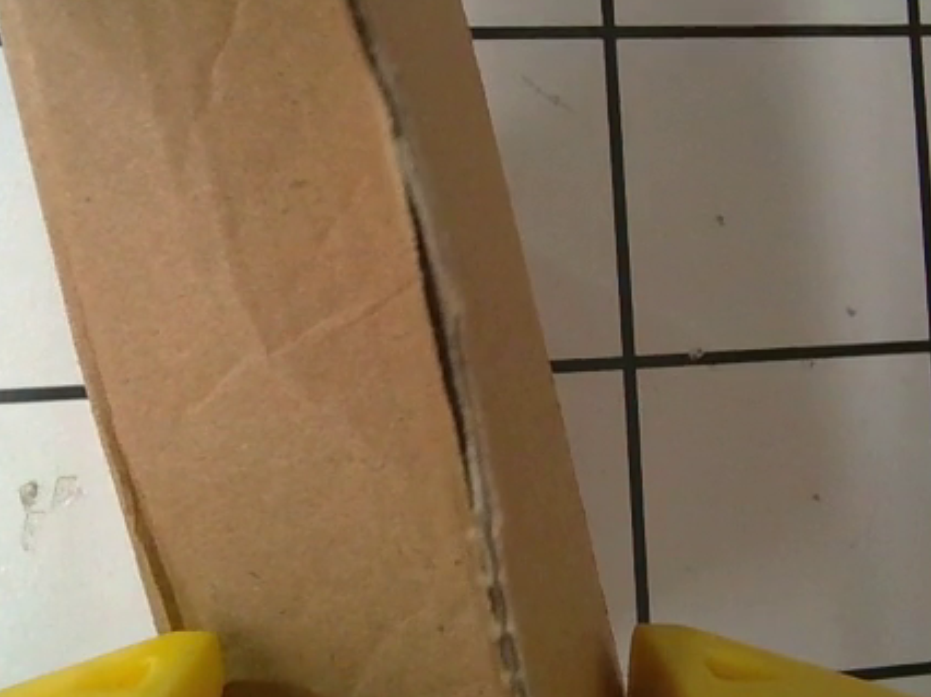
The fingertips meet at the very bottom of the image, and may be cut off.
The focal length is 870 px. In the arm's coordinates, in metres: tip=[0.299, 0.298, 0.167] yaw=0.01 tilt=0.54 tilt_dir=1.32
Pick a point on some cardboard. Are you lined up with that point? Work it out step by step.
Cardboard: at (252, 101)
Spot straight below the gripper: (422, 675)
Error right in the image ≈ -0.018 m
Error up in the image ≈ 0.060 m
Image right, in the arm's axes = (cos(yaw), sin(yaw)) = (cos(0.01), sin(0.01)) = (1.000, 0.010)
Image up, in the arm's axes = (-sin(yaw), cos(yaw)) = (-0.010, 1.000)
Move = error right × image right + error up × image up = -0.018 × (1.000, 0.010) + 0.060 × (-0.010, 1.000) = (-0.019, 0.060) m
Target = tip + move = (0.299, 0.298) + (-0.019, 0.060) = (0.280, 0.358) m
Length of the move = √((-0.019)² + 0.060²) = 0.063 m
Lined up (within 0.02 m)? 0.063 ≥ 0.02, so no
